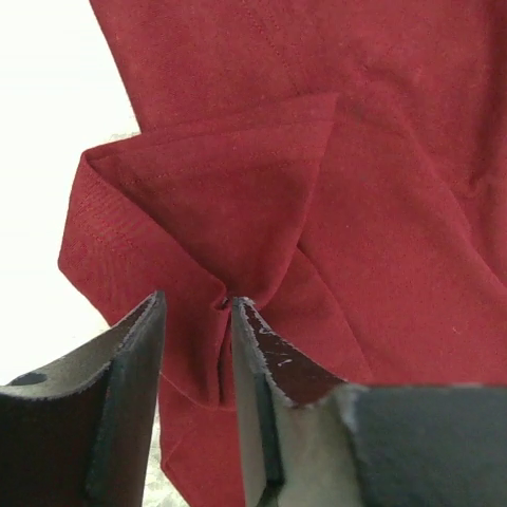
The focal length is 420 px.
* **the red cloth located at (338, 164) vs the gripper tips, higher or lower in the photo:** higher
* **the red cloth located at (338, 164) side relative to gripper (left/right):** right
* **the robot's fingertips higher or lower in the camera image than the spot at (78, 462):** higher
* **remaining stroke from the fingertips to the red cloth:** 10.0 cm
